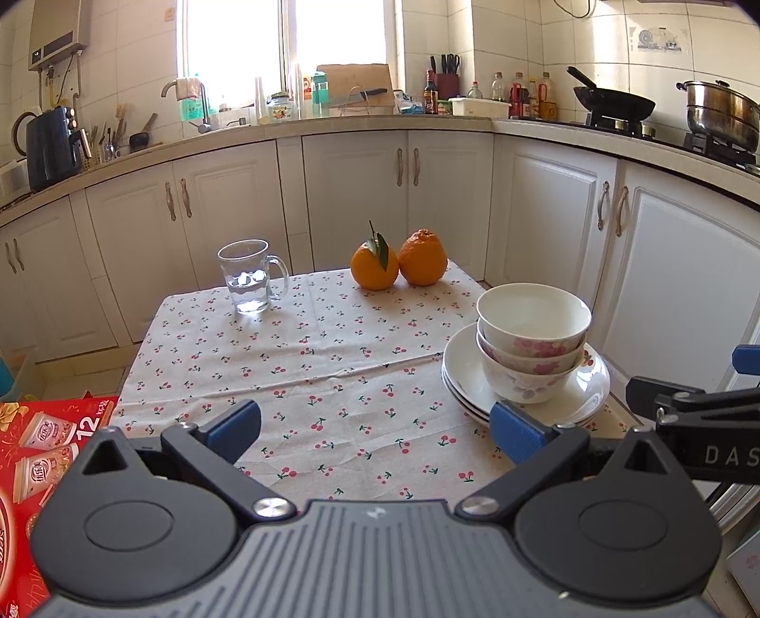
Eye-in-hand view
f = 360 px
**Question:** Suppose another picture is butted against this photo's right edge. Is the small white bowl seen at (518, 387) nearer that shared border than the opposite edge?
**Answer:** yes

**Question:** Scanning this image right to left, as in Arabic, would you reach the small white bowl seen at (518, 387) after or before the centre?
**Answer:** before

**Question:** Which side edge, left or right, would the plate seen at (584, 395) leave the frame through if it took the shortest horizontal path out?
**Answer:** right

